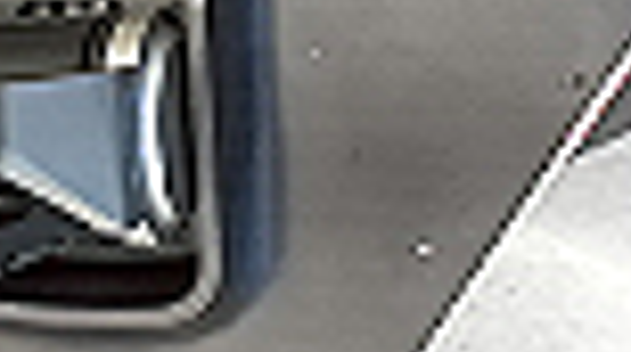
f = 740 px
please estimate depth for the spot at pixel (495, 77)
38.3 centimetres
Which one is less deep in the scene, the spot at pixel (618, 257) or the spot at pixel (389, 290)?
the spot at pixel (389, 290)
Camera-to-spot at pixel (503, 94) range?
38.3 centimetres
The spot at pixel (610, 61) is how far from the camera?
37.8 centimetres
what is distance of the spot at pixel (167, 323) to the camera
38.5 centimetres
